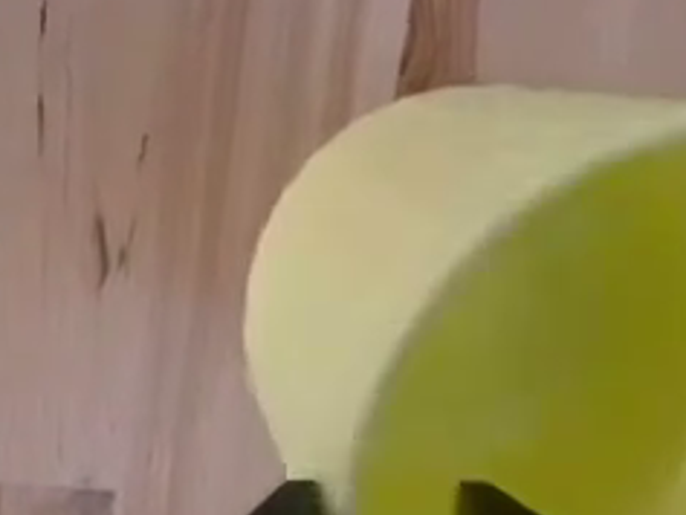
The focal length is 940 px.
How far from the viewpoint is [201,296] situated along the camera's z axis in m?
0.185

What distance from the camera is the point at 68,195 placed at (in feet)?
0.573

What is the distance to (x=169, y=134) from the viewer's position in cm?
17.6

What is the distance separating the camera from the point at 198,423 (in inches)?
7.51

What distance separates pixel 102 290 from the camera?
180mm

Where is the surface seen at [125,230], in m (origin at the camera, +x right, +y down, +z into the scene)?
(-0.041, -0.005, 0.179)

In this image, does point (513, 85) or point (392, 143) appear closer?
point (392, 143)

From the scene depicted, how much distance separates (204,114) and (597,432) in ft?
0.307

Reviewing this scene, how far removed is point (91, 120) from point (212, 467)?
74 millimetres

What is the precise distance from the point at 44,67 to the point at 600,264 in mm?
104

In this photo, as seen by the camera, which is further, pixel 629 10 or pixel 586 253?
pixel 629 10

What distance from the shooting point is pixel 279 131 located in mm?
181

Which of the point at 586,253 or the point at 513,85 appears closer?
the point at 586,253

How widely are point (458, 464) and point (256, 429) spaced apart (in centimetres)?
4.4

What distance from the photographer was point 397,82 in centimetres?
18.4

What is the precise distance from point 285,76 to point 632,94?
71mm

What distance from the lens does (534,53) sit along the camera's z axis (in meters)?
0.189

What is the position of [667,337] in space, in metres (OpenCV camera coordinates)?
(0.056, 0.014, 0.164)

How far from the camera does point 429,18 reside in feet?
0.600

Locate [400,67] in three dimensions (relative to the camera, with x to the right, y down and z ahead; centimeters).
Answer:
(1.1, -3.5, 18.4)
